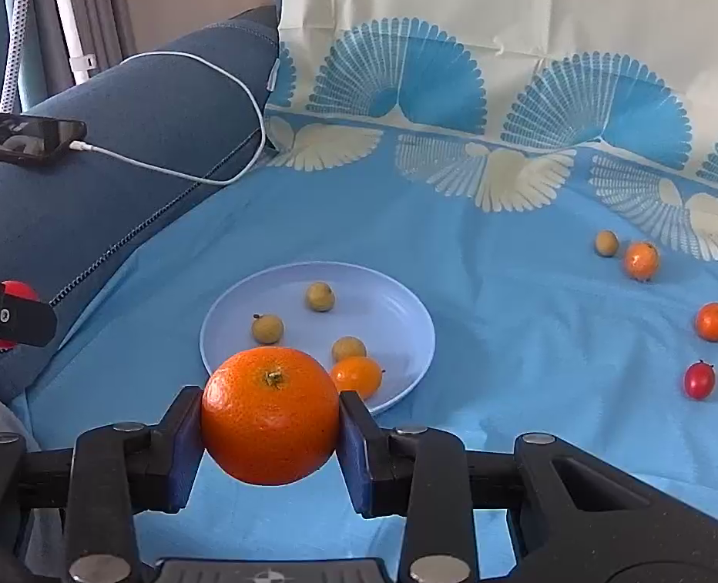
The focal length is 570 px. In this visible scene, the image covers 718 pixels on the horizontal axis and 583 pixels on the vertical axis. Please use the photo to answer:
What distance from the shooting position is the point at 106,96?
1.902 ft

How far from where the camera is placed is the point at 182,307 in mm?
535

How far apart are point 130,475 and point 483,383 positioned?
40.5cm

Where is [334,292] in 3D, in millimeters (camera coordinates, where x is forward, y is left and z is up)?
(546, 23, -1)

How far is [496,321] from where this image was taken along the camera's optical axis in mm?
525

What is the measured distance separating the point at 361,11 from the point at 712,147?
51.3 centimetres

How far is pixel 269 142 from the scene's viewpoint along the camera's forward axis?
2.688 feet

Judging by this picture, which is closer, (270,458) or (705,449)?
(270,458)

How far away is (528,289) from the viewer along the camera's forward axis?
559 mm

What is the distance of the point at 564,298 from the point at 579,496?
0.493 m

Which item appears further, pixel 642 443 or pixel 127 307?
pixel 127 307

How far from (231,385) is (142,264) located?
500mm

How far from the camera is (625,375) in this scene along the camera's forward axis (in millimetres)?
464

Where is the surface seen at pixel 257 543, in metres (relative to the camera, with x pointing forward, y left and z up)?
(0.350, 0.062, -0.166)

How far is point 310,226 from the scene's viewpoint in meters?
0.648

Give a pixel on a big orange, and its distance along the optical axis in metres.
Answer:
[270,416], 0.117 metres

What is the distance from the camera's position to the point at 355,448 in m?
0.105

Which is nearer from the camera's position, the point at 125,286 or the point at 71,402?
the point at 71,402
